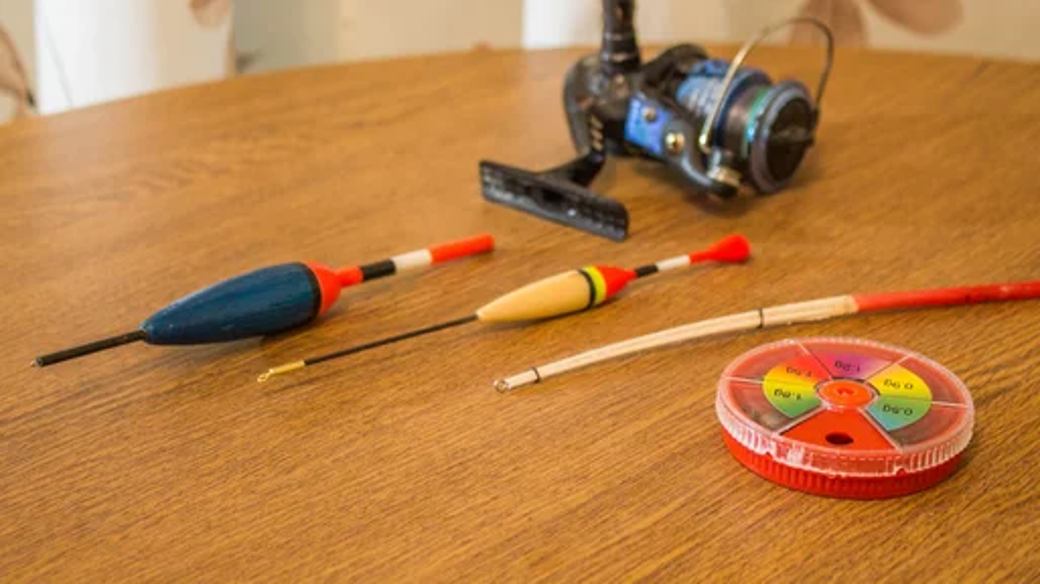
The overall length of the yellow and orange fishing float at <550, 297> works out to 13.6 cm.
The yellow and orange fishing float at <550, 297> appears at a camera distance of 56.5 cm.
